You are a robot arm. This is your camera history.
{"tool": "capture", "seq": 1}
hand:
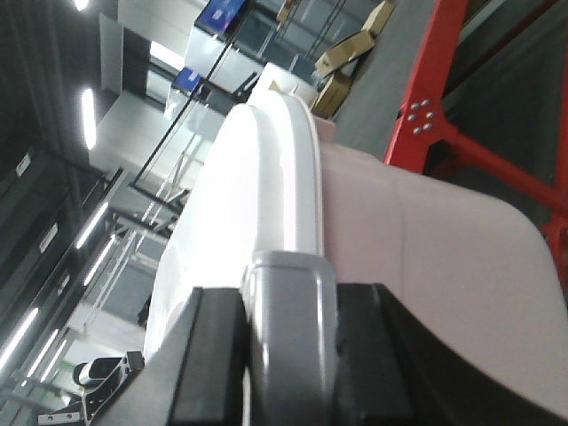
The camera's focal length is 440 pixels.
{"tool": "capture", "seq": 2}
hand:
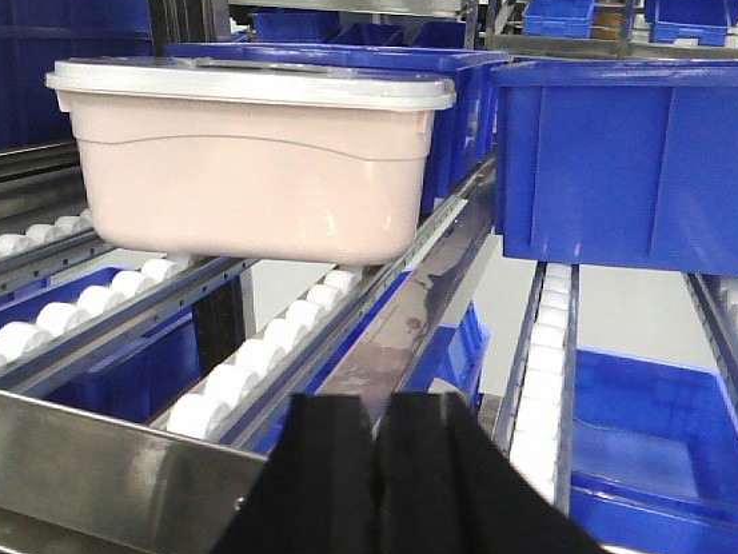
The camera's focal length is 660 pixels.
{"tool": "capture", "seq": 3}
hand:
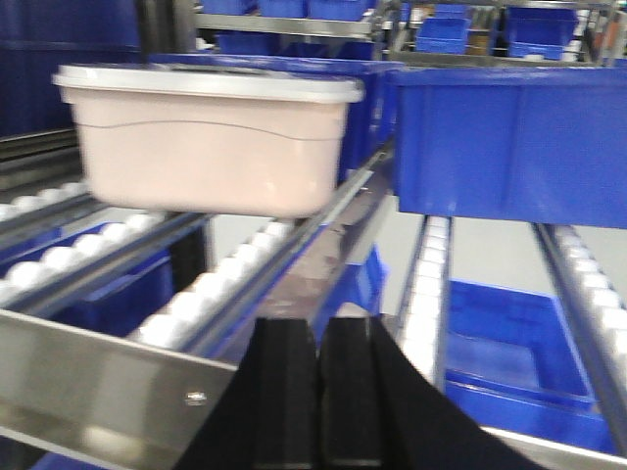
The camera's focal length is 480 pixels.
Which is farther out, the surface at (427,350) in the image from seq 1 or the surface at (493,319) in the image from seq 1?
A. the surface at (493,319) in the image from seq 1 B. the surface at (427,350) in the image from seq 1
A.
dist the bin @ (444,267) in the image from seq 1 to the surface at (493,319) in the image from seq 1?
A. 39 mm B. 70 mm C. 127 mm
A.
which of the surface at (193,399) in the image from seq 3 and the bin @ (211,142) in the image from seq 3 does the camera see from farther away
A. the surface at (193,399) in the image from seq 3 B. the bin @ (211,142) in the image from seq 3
B.
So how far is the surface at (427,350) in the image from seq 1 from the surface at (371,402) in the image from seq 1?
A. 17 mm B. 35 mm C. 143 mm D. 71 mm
A.
